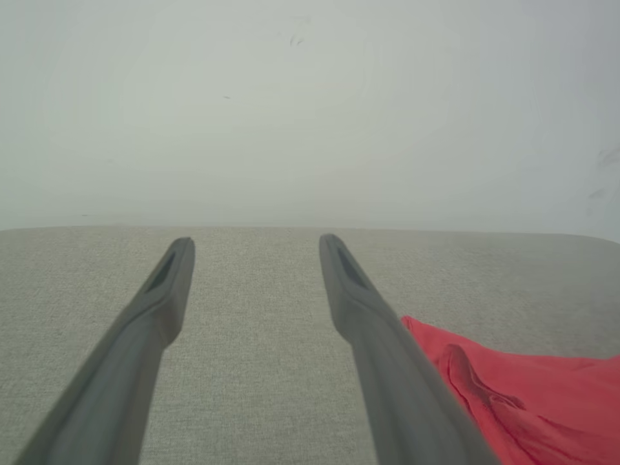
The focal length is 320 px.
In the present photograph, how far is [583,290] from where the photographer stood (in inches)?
16.75

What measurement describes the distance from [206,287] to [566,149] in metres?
0.783

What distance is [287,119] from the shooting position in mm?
552

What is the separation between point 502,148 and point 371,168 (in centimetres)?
27.2

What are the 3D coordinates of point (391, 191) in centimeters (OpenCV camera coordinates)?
(16.3, -8.5, 67.1)

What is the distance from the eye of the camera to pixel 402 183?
2.192ft

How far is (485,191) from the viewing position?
2.365 feet

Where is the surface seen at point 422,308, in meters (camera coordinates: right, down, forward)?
(0.115, 0.078, 0.346)

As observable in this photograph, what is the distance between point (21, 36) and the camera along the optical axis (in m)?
0.402

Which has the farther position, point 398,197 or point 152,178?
point 398,197

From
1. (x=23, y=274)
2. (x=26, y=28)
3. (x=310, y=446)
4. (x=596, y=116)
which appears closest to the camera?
(x=310, y=446)

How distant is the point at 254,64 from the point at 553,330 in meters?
0.523

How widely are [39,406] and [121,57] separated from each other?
481 mm

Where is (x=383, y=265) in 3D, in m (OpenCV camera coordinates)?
(0.089, 0.041, 0.408)

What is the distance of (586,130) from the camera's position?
691mm

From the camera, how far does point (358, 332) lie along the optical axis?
7.8 centimetres

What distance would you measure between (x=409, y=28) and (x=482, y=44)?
0.138 meters

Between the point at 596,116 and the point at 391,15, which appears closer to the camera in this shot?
the point at 391,15

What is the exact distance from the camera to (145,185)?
1.842 ft

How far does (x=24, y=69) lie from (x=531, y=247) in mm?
835

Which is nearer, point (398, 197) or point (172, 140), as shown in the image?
point (172, 140)

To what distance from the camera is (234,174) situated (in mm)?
583

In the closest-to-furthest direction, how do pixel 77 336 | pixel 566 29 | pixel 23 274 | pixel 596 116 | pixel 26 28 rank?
pixel 77 336 < pixel 23 274 < pixel 26 28 < pixel 566 29 < pixel 596 116
